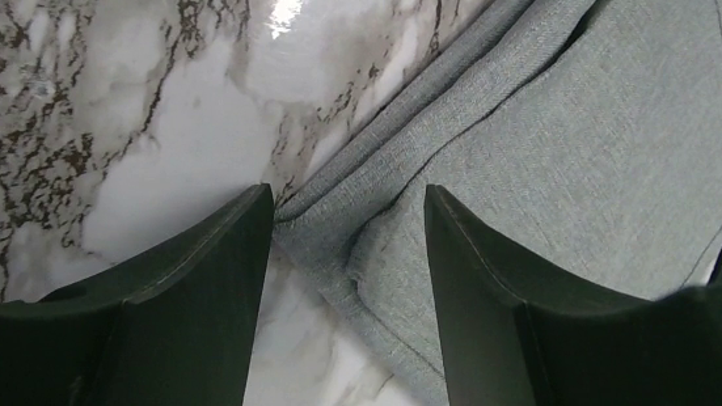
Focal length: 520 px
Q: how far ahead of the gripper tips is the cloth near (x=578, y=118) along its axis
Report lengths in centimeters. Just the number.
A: 6.5
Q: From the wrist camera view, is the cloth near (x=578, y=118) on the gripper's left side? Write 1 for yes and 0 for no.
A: 0
